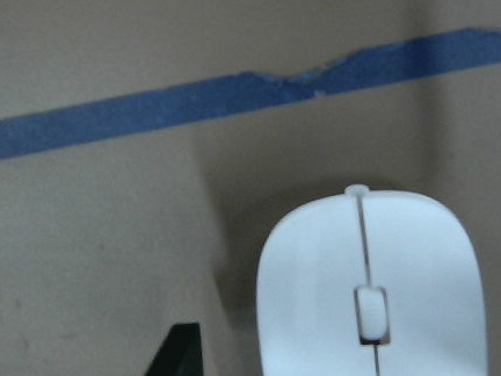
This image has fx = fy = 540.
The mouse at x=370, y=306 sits 3.4 cm from the gripper's fingertips.
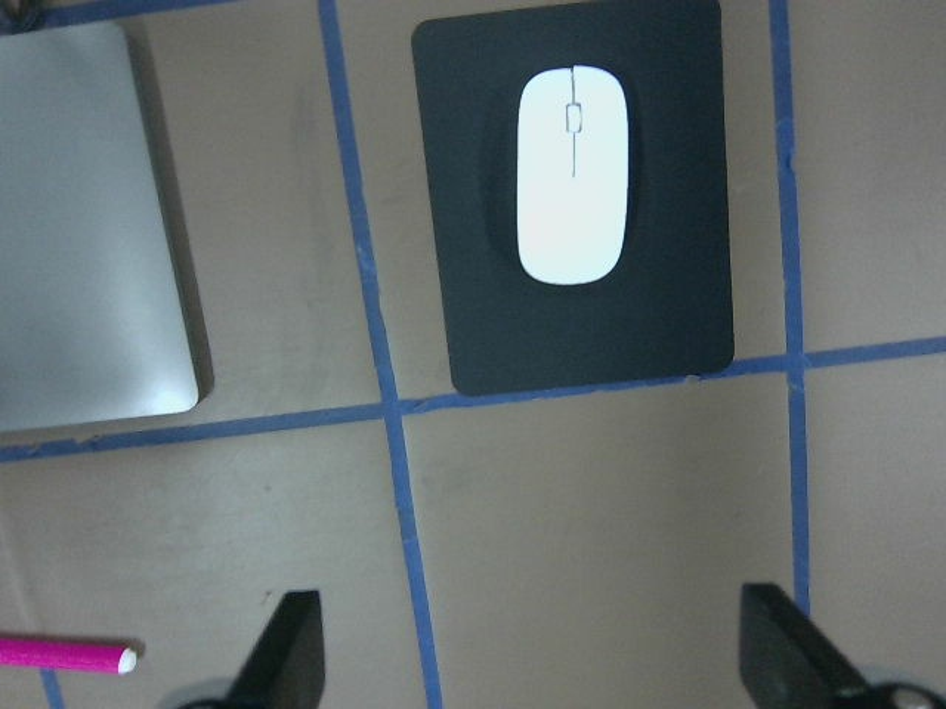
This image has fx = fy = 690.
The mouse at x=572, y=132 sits 26.3 cm from the gripper's fingertips.
